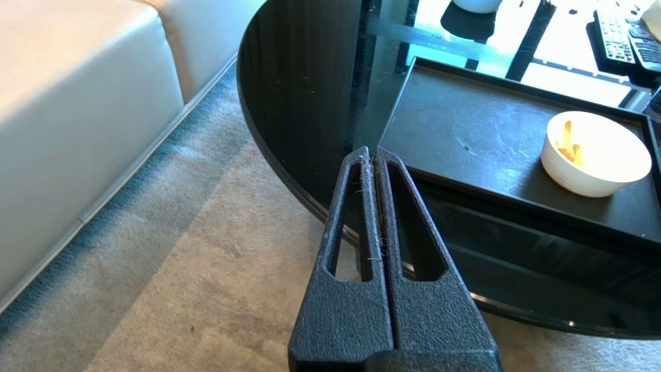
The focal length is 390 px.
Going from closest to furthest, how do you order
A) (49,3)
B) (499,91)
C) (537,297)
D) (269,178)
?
(537,297) → (499,91) → (49,3) → (269,178)

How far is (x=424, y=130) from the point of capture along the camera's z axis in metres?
0.54

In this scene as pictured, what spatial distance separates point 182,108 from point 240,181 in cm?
23.6

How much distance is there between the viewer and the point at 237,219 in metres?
0.96

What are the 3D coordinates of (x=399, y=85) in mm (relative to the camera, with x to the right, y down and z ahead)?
(107, -156, 612)

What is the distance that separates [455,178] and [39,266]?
0.73 meters

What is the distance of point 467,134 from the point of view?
54.5 centimetres

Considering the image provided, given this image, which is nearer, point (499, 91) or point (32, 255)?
point (499, 91)

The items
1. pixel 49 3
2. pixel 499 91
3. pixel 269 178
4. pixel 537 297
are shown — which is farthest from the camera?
pixel 269 178

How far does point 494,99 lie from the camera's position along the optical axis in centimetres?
59.6

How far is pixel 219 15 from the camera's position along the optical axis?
998 mm

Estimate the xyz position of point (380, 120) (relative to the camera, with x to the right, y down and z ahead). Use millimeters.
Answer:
(71, -93, 558)

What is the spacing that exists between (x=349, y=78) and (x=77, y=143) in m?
0.50

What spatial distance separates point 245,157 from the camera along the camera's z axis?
1087 millimetres

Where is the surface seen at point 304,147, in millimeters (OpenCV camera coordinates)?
(-35, -50, 514)

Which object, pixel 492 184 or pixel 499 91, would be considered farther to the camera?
pixel 499 91

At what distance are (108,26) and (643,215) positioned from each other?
898 millimetres

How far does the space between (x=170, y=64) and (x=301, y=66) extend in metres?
0.42

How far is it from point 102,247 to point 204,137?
393 mm

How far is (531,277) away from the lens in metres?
0.41

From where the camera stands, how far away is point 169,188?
3.329 ft

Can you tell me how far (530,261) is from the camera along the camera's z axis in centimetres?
42.6

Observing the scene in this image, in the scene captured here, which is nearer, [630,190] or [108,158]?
[630,190]
